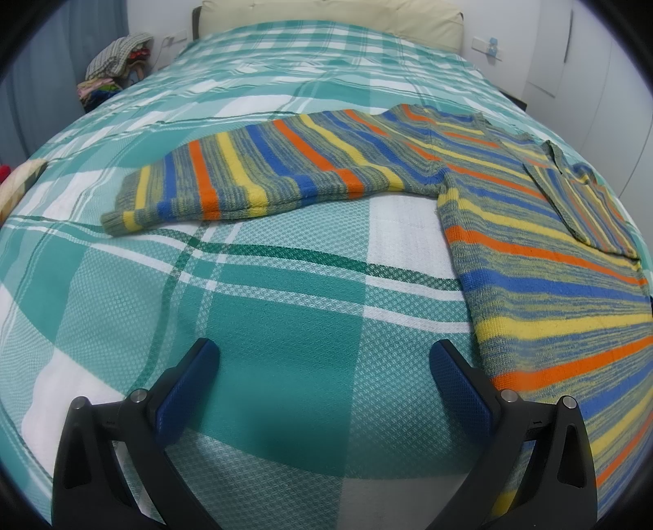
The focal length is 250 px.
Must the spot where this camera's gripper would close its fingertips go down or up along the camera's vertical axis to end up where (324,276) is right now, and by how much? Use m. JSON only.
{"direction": "up", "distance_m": 0.031}

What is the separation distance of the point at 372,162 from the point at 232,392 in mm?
161

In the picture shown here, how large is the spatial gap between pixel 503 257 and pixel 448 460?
4.33 inches

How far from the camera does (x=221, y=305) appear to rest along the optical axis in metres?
0.10

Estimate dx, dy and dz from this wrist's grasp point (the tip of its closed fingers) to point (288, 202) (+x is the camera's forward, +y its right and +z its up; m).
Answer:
(0.007, -0.019, 0.072)

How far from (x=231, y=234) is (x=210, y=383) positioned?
7.4 cm

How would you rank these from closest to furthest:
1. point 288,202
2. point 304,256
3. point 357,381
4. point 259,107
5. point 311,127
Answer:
point 357,381 < point 304,256 < point 288,202 < point 311,127 < point 259,107

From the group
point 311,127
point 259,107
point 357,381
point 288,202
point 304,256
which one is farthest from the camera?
point 259,107

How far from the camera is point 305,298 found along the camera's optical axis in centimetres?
10.2

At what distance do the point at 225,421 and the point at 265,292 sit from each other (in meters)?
0.06

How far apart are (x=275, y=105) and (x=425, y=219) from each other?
0.21m

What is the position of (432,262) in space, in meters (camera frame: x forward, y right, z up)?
(0.116, 0.054, 0.003)

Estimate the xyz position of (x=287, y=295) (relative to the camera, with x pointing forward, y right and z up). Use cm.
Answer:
(10.3, -1.5, -1.1)

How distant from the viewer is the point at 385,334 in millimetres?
93

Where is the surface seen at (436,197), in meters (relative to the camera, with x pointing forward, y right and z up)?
(0.150, 0.075, 0.047)

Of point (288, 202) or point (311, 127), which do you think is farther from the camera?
point (311, 127)

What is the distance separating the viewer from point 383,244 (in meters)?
0.12

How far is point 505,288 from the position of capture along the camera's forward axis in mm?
104

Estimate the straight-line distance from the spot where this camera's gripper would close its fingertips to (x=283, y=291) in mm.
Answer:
41

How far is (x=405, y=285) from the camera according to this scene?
108 mm

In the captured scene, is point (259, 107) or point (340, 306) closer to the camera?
point (340, 306)

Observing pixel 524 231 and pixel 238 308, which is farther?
pixel 524 231

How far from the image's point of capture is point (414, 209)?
0.460ft

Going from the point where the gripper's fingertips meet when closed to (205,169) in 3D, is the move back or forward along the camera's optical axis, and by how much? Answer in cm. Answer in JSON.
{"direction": "forward", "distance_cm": 2.5}

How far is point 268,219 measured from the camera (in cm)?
13.0

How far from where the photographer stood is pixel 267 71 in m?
0.42

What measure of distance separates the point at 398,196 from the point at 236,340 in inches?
4.84
